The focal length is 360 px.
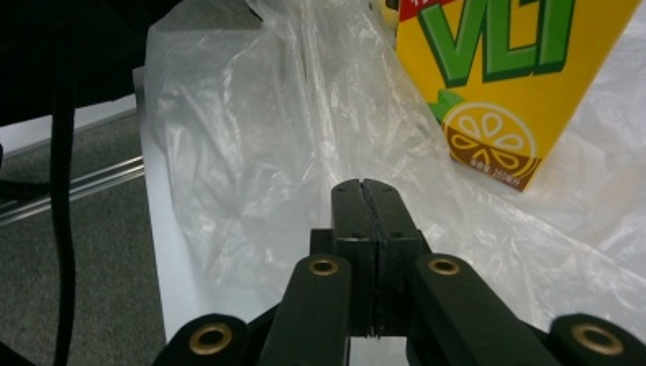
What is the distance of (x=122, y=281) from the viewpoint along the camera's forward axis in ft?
2.879

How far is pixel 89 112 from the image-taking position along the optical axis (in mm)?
1221

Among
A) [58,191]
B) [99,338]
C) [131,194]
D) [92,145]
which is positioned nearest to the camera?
[58,191]

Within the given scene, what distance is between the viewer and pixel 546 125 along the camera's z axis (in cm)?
11.4

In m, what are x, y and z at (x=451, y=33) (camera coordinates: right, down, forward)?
(0.042, -0.048, 0.114)

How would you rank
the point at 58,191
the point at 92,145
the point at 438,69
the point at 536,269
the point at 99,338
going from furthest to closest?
1. the point at 92,145
2. the point at 99,338
3. the point at 58,191
4. the point at 438,69
5. the point at 536,269

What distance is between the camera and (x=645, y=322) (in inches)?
4.02

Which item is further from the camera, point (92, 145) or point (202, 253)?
point (92, 145)

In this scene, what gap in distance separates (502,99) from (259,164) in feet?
0.300

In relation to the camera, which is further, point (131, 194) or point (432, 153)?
point (131, 194)

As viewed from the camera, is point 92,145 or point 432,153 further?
point 92,145

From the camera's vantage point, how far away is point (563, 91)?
104 millimetres

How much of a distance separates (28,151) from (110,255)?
0.577m

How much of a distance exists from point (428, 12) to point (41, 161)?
1397 millimetres

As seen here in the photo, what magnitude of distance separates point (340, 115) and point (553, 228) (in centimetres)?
9.0

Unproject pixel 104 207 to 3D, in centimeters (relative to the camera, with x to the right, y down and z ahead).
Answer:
(-62.8, 7.1, 103.1)

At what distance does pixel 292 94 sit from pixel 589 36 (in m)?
0.108

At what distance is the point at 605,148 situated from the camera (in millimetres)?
143

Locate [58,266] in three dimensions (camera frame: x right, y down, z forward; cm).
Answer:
(-68.4, 21.6, 92.7)

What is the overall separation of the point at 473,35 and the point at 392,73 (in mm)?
36

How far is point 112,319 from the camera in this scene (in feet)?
2.689

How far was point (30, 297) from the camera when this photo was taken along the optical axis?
88.3 cm

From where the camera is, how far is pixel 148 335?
0.787 metres
